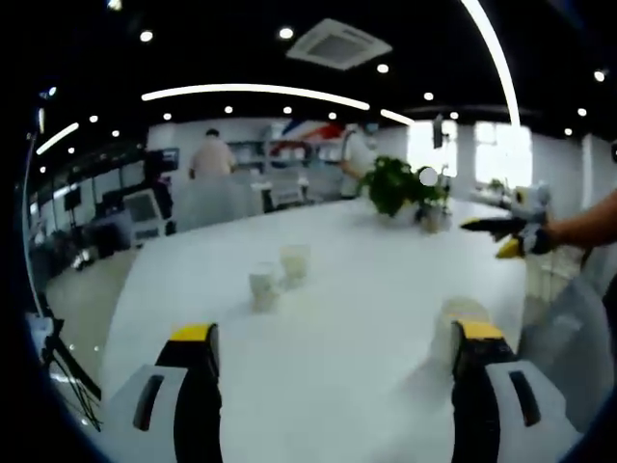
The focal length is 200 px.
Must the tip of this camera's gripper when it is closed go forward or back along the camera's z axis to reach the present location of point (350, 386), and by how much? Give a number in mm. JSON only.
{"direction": "forward", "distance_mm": 91}

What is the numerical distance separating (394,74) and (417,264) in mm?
4313

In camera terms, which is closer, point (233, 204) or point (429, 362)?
point (429, 362)

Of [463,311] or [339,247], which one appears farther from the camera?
[339,247]

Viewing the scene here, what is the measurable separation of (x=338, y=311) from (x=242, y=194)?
0.929 meters

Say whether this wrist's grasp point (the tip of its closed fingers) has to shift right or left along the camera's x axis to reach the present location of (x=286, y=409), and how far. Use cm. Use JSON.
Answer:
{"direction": "left", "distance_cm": 4.9}

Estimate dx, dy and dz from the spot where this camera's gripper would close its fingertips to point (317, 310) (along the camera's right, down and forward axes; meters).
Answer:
(-0.019, 0.087, 0.249)

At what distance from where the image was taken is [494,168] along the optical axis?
3.700m

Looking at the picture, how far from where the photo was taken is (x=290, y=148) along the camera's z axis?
5.193 m

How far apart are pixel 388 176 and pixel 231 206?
81.2 cm

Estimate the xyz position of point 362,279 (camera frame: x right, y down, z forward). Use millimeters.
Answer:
(77, 98, 477)

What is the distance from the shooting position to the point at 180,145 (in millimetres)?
3475

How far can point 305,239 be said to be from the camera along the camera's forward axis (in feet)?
2.411

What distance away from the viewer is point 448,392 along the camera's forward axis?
0.589ft

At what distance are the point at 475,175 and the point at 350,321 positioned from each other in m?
5.654

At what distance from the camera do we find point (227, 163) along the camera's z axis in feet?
6.808

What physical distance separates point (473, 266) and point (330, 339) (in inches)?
18.72

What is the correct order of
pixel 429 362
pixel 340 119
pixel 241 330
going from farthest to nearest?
pixel 340 119 > pixel 241 330 > pixel 429 362

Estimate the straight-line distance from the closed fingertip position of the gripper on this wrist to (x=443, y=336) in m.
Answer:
0.163

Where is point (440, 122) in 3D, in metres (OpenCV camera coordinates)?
(1.141, -1.180, 1.656)

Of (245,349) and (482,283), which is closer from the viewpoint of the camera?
(245,349)

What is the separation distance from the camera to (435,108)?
3836 millimetres

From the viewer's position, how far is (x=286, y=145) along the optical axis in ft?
16.754

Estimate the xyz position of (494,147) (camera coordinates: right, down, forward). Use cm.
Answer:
(413.5, -227.0, 354.0)

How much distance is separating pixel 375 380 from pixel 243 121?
18.319ft

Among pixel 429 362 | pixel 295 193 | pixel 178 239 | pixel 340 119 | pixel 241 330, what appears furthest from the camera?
pixel 340 119

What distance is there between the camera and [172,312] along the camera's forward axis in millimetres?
324
